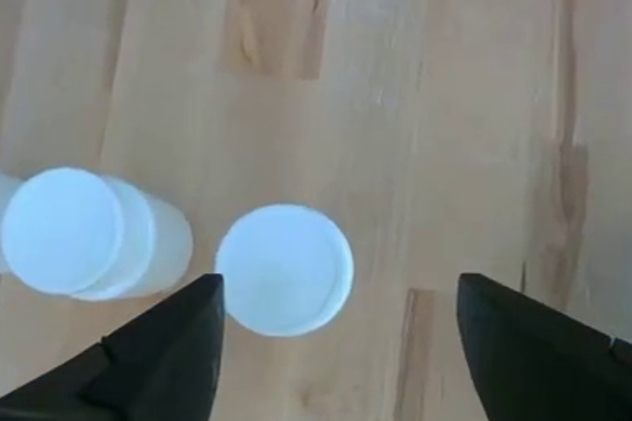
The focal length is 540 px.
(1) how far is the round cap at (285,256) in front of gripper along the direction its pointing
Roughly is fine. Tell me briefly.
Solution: Estimated 4 cm.
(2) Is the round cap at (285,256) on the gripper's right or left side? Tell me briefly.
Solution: Confirmed: left.
